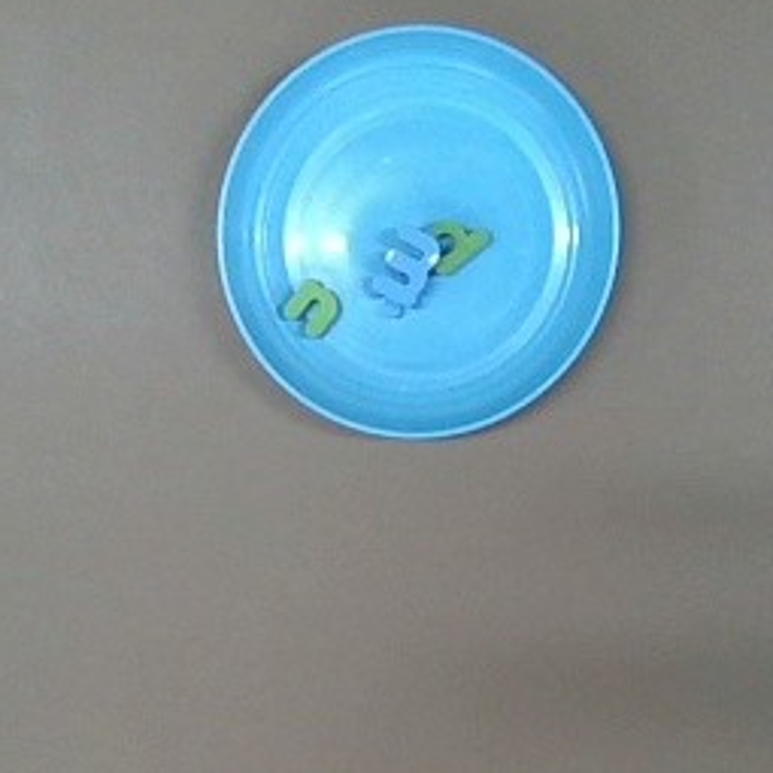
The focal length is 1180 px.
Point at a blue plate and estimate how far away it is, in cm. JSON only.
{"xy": [495, 362], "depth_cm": 60.9}
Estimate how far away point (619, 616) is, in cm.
63.8
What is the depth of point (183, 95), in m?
0.597
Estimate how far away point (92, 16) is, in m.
0.592
